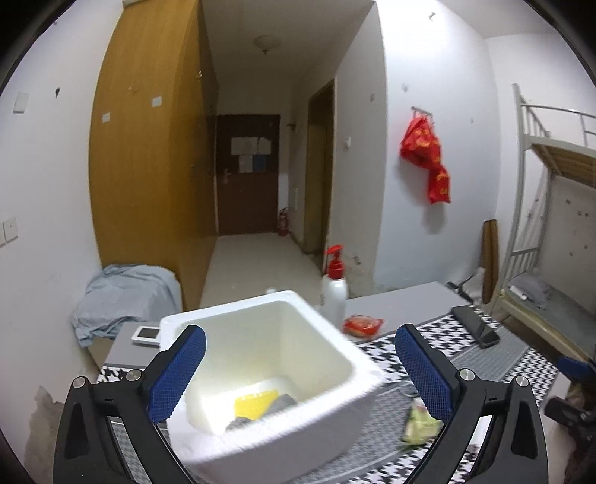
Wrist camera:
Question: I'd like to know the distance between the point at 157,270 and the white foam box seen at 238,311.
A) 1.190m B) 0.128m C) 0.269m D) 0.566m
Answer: A

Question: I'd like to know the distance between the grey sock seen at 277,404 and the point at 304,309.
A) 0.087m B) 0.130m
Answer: B

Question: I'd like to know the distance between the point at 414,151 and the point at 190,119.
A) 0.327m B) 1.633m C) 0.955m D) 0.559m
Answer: B

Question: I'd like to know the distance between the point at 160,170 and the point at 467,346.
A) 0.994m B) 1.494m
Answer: B

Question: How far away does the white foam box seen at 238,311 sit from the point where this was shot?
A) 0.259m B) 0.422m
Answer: A

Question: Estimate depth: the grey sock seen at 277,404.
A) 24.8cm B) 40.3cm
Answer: A

